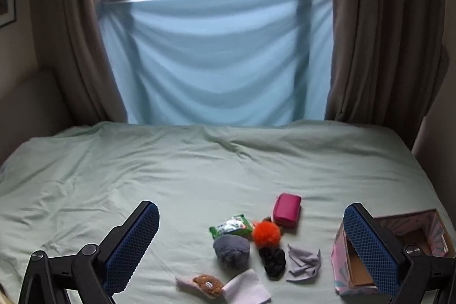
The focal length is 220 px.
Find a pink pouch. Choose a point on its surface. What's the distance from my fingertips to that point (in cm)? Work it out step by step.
Where the fingertips would meet: pixel (252, 199), depth ≈ 13.1 cm
Pink pouch: pixel (286, 206), depth ≈ 60.4 cm
Forward = object depth - fingertip depth = 60.4 - 13.1 = 47.3 cm
Right of the fingertips ≈ 9.8 cm
Down from the fingertips ≈ 15.0 cm
Straight-line distance = sqrt(forward^2 + right^2 + down^2) = sqrt(47.3^2 + 9.8^2 + 15.0^2) = 50.6 cm
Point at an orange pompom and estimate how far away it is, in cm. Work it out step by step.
Position in the image: (265, 232)
Edge pixels: (251, 234), (280, 233)
Size in the image = sqrt((280 - 251)^2 + (234 - 233)^2) = 29 px
Physical size ≈ 7.3 cm
Depth = focal length * physical size / size in the image = 220 * 7.3 / 29 = 55.4 cm
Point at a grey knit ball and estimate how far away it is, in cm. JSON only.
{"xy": [231, 248], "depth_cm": 46.5}
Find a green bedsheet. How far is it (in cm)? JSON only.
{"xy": [96, 160], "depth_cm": 83.1}
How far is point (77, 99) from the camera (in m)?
0.98
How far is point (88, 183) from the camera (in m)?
0.71
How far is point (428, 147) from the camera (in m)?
0.84
